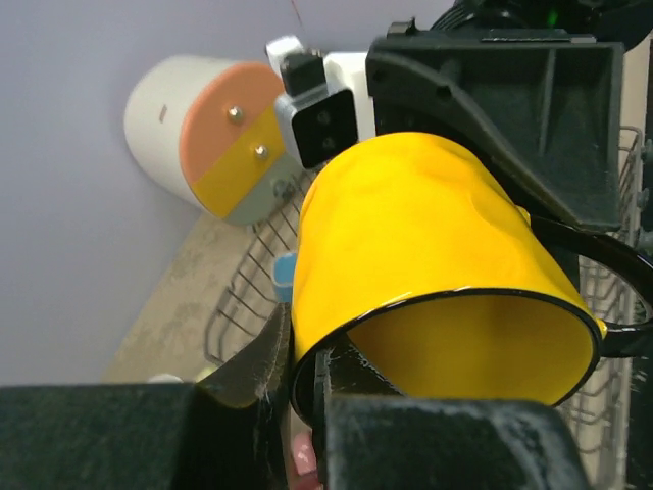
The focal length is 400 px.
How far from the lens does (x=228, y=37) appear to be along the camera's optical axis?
2.515ft

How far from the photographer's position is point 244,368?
8.7 centimetres

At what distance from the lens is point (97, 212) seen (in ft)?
1.980

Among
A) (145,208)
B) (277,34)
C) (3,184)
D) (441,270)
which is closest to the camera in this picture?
(441,270)

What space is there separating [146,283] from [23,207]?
22.8 cm

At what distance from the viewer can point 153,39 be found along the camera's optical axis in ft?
2.084

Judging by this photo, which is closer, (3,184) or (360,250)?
(360,250)

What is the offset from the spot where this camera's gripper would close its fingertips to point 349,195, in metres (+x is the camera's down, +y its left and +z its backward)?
(-0.042, -0.014, 0.022)

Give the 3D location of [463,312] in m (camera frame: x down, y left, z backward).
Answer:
(0.025, -0.052, -0.156)

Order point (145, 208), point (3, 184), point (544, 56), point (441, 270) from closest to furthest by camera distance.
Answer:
1. point (441, 270)
2. point (544, 56)
3. point (3, 184)
4. point (145, 208)

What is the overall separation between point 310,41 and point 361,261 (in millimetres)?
1027

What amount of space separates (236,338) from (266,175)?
0.845 ft

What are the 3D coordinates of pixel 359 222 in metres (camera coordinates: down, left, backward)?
(-0.008, -0.008, -0.115)

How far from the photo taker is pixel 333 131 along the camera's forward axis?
230mm

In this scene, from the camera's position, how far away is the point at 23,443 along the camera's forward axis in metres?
0.030

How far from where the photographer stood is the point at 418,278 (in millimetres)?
94

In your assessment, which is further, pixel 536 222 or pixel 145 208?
pixel 145 208

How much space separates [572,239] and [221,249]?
0.628 m

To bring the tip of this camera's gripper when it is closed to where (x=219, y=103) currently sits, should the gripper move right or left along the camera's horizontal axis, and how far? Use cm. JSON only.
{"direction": "left", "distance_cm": 14.1}

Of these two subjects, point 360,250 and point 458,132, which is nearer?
point 360,250

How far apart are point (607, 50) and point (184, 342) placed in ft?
2.052

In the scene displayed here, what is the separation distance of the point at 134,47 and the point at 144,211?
258 mm

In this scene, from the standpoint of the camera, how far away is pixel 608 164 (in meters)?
0.133

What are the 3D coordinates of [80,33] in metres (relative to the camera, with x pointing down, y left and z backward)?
(-0.298, 0.348, -0.543)

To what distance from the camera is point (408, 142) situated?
13.6cm

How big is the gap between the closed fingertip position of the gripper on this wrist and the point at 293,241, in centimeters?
51.6

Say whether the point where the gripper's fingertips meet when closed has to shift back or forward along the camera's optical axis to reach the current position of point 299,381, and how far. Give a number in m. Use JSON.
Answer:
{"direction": "back", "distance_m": 0.052}
